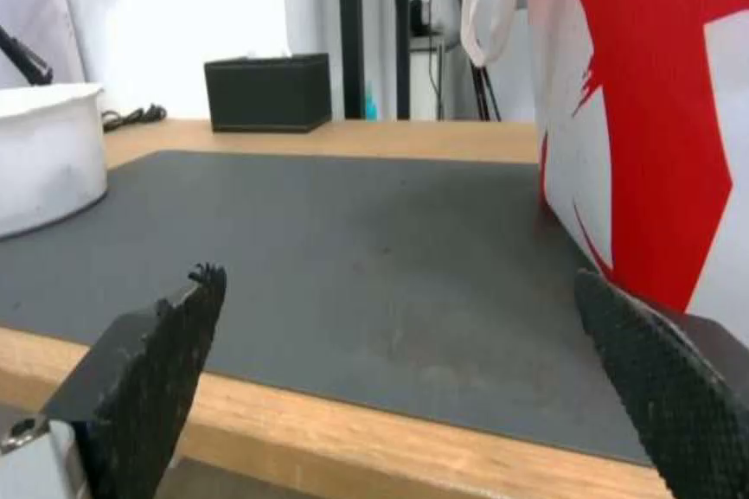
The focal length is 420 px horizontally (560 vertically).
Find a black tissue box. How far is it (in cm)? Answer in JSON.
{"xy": [255, 93], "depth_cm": 75.9}
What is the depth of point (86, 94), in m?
0.442
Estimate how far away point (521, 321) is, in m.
0.270
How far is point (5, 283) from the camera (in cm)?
35.7
